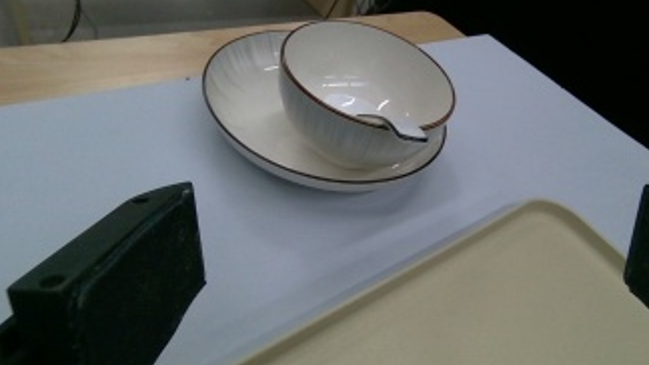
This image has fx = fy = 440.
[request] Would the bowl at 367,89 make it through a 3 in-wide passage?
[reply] No.
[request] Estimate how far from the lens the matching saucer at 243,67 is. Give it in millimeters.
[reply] The matching saucer at 243,67 has a depth from the camera of 340 mm.
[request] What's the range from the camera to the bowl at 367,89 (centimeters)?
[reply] Along the camera's viewing axis, the bowl at 367,89 is 31.9 cm out.
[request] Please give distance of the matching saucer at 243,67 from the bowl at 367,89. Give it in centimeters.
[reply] The bowl at 367,89 lies at a distance from the matching saucer at 243,67 of about 10.2 cm.
